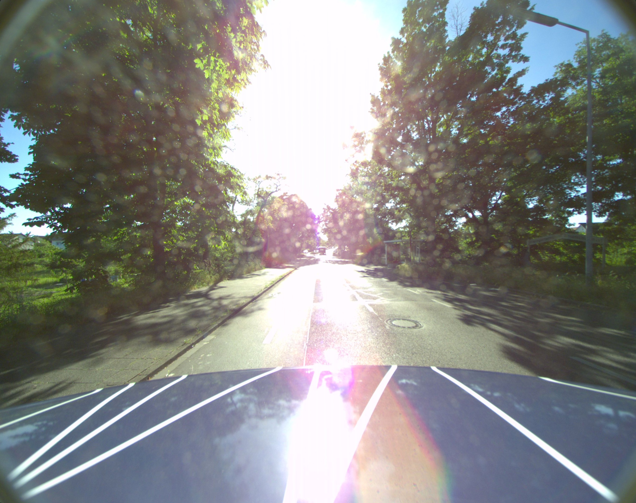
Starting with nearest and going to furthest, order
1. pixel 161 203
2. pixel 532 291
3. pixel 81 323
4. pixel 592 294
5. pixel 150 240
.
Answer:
1. pixel 81 323
2. pixel 592 294
3. pixel 532 291
4. pixel 161 203
5. pixel 150 240

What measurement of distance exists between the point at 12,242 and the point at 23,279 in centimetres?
287

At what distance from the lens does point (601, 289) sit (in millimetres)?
6510

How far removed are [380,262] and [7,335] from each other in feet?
77.0

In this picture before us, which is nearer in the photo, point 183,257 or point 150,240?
point 183,257

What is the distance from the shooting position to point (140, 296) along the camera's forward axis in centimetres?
658

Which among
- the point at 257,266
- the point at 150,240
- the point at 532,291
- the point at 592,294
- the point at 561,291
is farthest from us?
the point at 257,266

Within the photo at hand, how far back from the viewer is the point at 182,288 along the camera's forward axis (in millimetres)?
8417

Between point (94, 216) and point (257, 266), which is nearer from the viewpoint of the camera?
point (94, 216)

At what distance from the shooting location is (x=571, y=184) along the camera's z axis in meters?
15.8

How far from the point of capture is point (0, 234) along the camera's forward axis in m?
9.06

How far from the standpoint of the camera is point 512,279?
8975mm

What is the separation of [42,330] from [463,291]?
12.0m

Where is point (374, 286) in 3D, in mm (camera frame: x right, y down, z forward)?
(2613, 1513, 10588)

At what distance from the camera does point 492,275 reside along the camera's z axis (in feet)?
32.5

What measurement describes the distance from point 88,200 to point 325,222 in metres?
41.6

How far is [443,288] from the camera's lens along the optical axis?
9815mm

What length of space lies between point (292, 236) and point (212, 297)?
34.5 meters

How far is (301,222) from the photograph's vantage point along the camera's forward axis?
42.7 metres

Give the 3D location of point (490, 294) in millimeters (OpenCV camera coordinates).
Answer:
(6366, 1501, 8298)

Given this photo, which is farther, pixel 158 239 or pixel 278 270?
pixel 278 270

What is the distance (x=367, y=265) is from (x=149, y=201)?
1956 cm

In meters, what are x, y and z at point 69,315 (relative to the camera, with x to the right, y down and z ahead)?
(-5.42, 1.33, 4.85)
